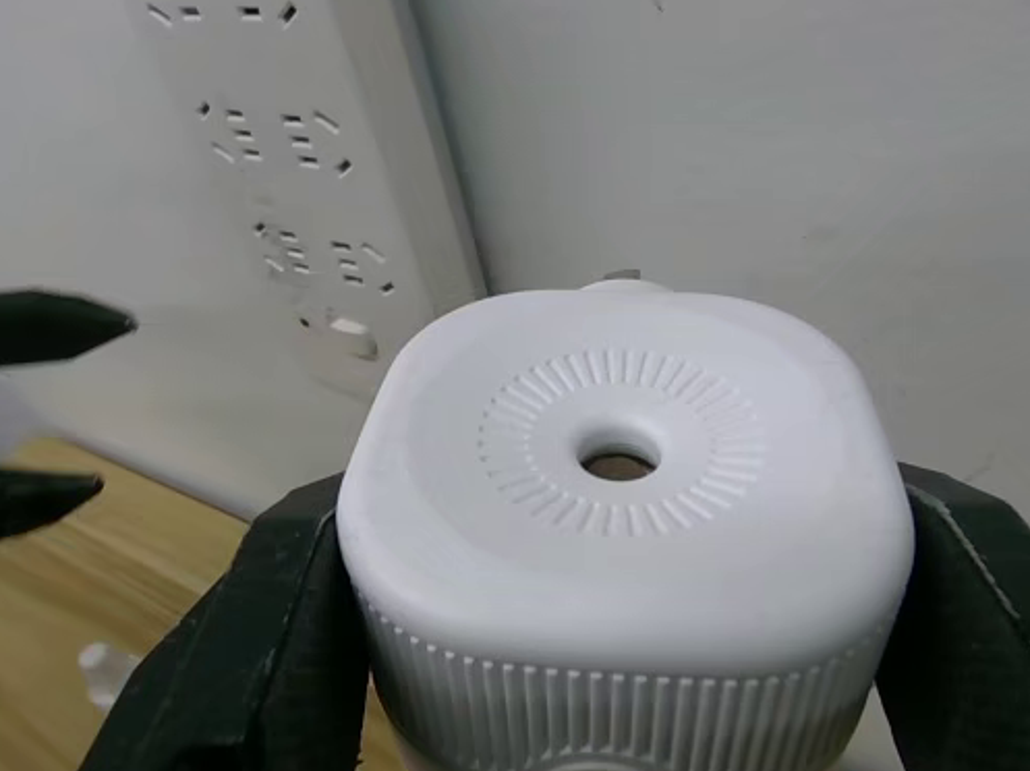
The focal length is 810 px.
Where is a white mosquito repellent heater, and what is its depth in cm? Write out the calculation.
Position in the image: (626, 529)
Endpoints: (340, 534), (895, 608)
Span in the image = sqrt((895 - 340)^2 + (608 - 534)^2) = 560 px
True span: about 5.0 cm
Distance from the camera = focal length * true span / span in the image = 810 * 5.0 / 560 = 7.2 cm
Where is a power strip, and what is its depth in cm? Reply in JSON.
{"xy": [272, 11], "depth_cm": 21.4}
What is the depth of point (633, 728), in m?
0.068
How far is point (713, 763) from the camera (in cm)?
7.1
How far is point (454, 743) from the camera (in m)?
0.075
